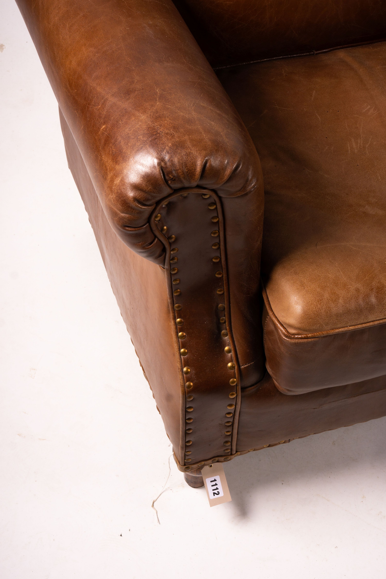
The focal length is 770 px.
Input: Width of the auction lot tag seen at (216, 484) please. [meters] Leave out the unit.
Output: 0.04
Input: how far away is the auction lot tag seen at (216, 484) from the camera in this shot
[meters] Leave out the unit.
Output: 1.32
